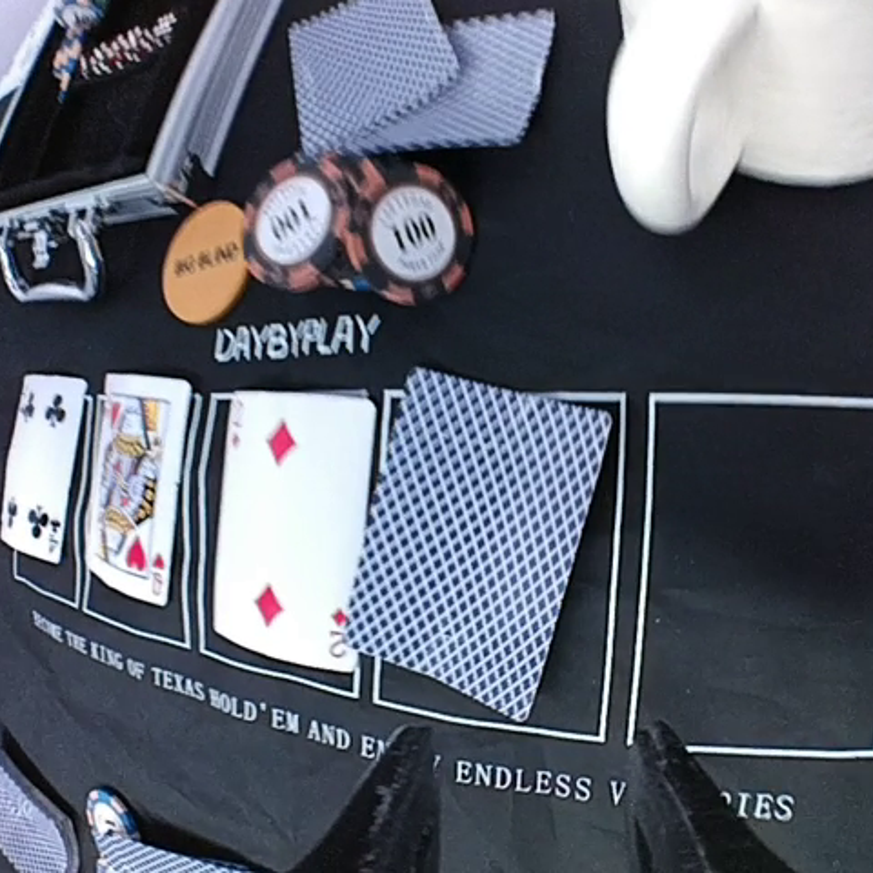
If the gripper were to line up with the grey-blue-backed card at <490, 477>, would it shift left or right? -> Left, no doubt.
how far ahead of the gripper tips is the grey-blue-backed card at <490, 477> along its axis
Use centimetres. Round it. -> 9 centimetres or so.
